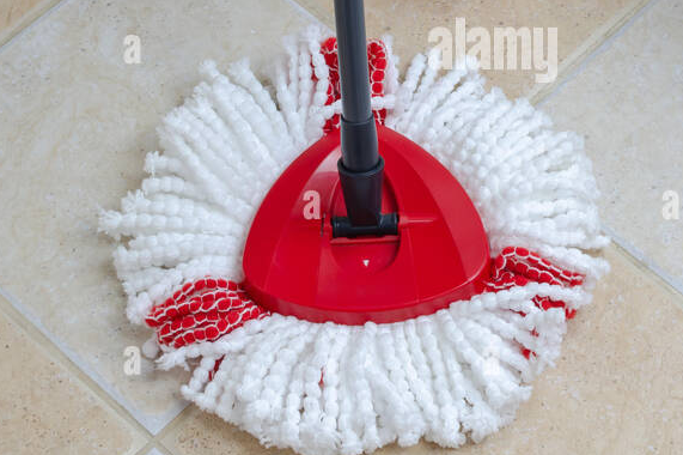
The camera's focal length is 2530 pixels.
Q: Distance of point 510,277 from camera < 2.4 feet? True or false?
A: false
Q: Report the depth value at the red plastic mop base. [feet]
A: 5.6
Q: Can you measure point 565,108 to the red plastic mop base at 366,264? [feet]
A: 0.8
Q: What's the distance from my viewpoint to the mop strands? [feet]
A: 5.5
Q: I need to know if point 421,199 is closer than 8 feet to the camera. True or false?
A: true
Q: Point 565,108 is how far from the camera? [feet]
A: 6.1
